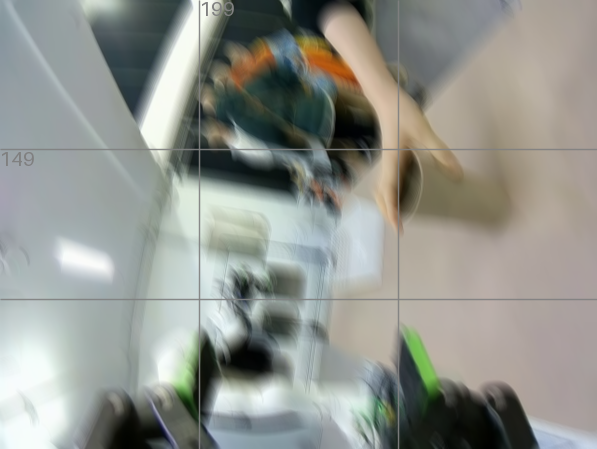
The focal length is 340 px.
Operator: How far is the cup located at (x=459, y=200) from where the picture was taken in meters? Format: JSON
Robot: {"result_m": 0.39}
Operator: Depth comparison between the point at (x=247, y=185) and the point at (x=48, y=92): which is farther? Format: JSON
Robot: {"result": "point at (x=247, y=185)"}
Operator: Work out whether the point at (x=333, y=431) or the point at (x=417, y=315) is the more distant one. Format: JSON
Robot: {"result": "point at (x=333, y=431)"}
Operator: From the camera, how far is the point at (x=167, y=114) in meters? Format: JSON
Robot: {"result_m": 4.14}
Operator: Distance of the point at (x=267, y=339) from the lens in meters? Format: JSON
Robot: {"result_m": 4.02}
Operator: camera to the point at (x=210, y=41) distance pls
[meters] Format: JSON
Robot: {"result_m": 4.58}
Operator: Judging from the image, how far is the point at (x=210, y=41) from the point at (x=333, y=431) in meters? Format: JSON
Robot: {"result_m": 5.55}
